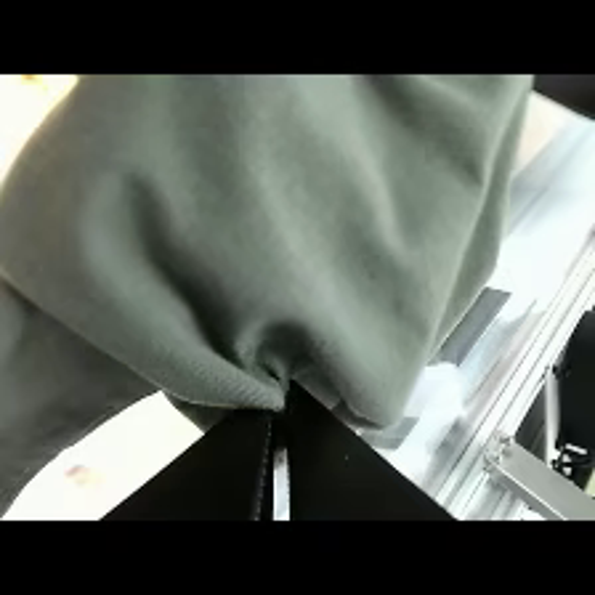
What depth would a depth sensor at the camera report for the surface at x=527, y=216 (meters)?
0.548 m, roughly.

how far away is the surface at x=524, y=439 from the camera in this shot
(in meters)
Roughly 0.562 m.

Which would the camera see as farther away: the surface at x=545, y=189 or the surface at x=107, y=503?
The surface at x=545, y=189, by depth.

